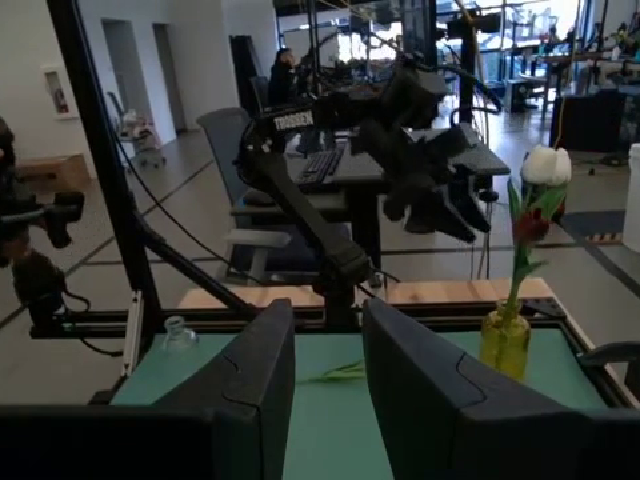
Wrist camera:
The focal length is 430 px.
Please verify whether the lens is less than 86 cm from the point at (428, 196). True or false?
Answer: true
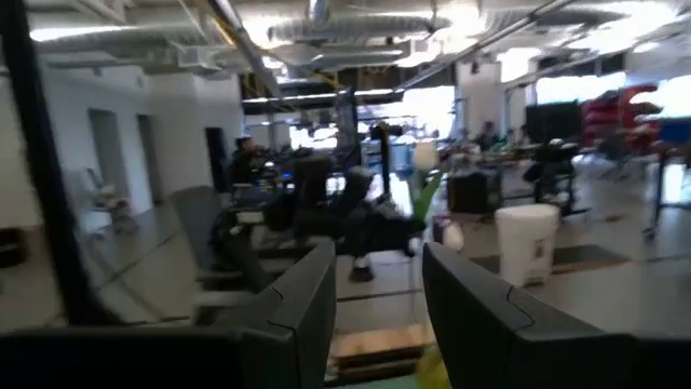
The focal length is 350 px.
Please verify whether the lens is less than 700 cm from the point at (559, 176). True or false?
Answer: true
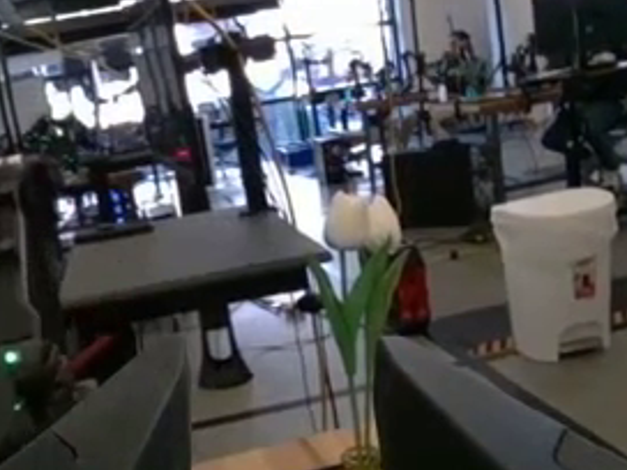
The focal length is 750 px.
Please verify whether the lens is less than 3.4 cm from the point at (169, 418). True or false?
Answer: false
